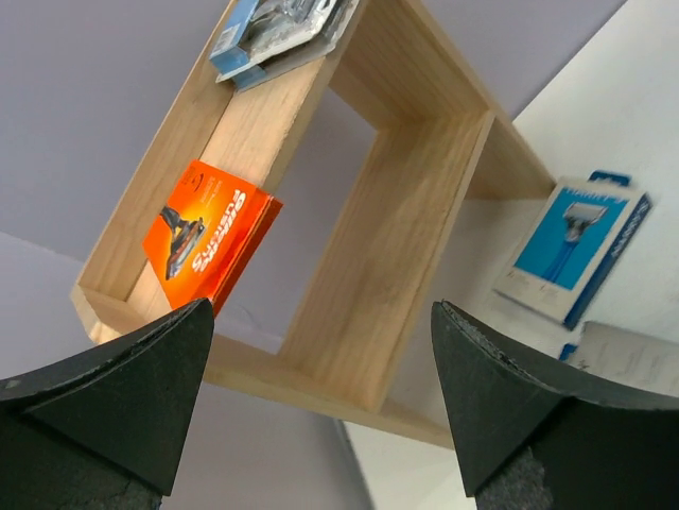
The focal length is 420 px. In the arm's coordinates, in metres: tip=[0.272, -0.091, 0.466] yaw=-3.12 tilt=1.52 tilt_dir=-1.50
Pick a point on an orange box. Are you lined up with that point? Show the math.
Orange box: pixel (204, 238)
Spot straight below the gripper: (657, 470)
Gap right in the picture: about -0.138 m
Gap up in the picture: about 0.111 m
Picture right, in the arm's axes = (cos(yaw), sin(yaw)) = (cos(-3.12), sin(-3.12)) = (-1.000, -0.022)
Picture up, in the arm's axes = (-sin(yaw), cos(yaw)) = (0.022, -1.000)
Move = gap right * picture right + gap up * picture up = -0.138 * (-1.000, -0.022) + 0.111 * (0.022, -1.000) = (0.140, -0.108) m
Goal = tip + move = (0.272, -0.091) + (0.140, -0.108) = (0.412, -0.199) m
Length of the move = sqrt(0.140^2 + (-0.108)^2) = 0.177 m
Lined up (within 0.02 m)? 0.177 >= 0.02, so no
